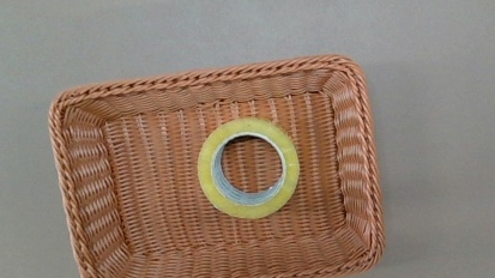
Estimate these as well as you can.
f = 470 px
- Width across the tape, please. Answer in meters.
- Close to 0.111 m.
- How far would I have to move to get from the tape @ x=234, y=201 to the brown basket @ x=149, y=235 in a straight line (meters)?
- Just about 0.131 m.
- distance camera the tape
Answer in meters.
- Its depth is about 0.523 m.
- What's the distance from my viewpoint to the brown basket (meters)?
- Looks like 0.574 m.
